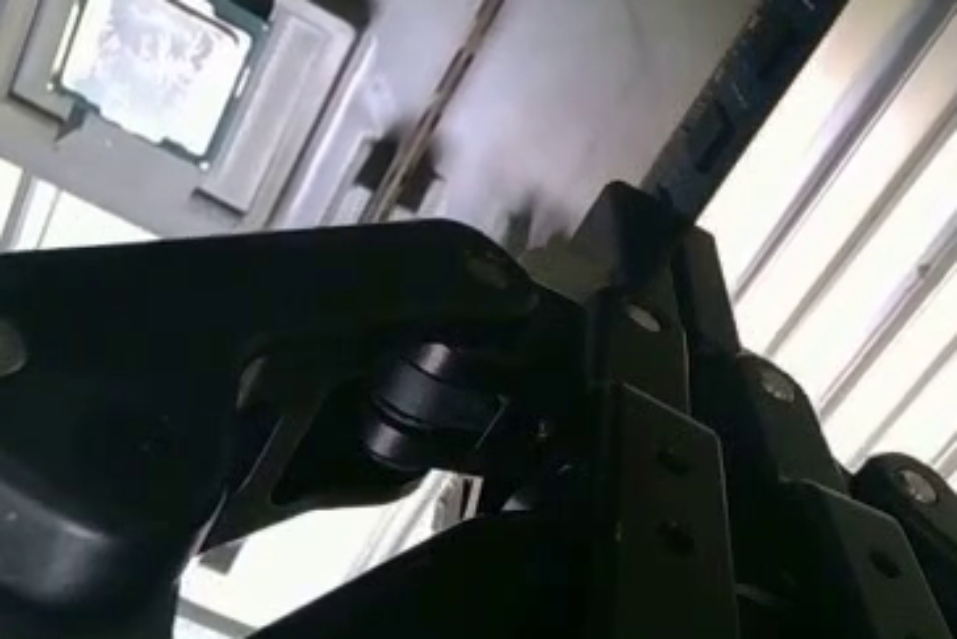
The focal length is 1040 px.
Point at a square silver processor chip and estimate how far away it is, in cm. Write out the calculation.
Pixel: (151, 53)
Endpoints: (74, 24), (237, 90)
Size in the image = √((237 - 74)² + (90 - 24)²) = 176 px
True size ≈ 3.5 cm
Depth = focal length × true size / size in the image = 1040 × 3.5 / 176 = 20.7 cm
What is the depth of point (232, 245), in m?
0.096
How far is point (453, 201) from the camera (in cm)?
23.7
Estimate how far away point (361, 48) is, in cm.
22.1
